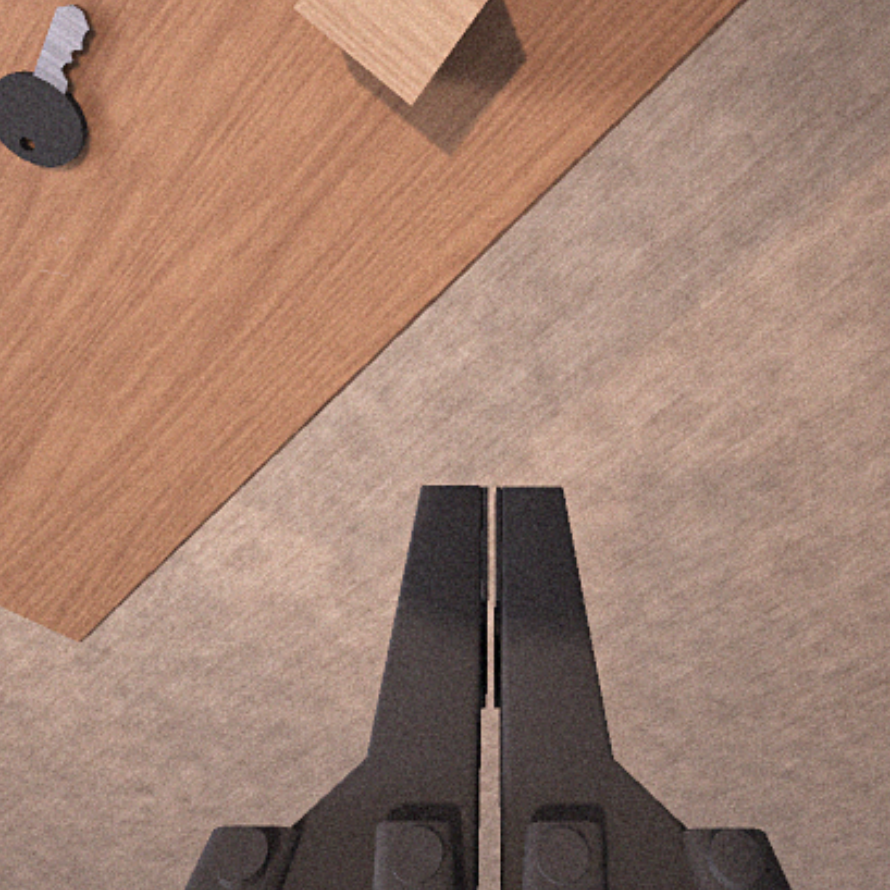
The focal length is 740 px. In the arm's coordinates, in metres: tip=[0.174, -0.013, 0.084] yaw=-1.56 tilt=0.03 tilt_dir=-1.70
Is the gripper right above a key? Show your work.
Key: at (44, 99)
Where the gripper would land: (480, 218)
Gap right in the image ~ -0.120 m
Gap up in the image ~ 0.035 m
Image right, in the arm's axes = (cos(yaw), sin(yaw)) = (cos(-1.56), sin(-1.56)) = (0.011, -1.000)
Image up, in the arm's axes = (-sin(yaw), cos(yaw)) = (1.000, 0.011)
Move = gap right * image right + gap up * image up = -0.120 * (0.011, -1.000) + 0.035 * (1.000, 0.011) = (0.034, 0.120) m
Target = tip + move = (0.174, -0.013) + (0.034, 0.120) = (0.208, 0.107) m
Distance to move = sqrt(0.034**2 + 0.120**2) = 0.125 m
Lined up (within 0.02 m)? 0.125 >= 0.02, so no
